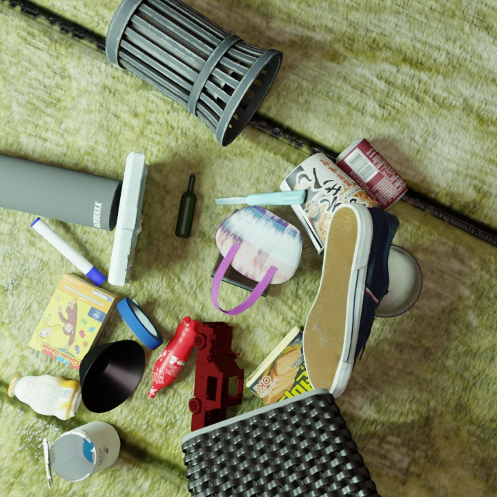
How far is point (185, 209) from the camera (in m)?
1.012
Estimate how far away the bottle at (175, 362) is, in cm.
101.3
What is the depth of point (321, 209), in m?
0.930
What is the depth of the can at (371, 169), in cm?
101.3
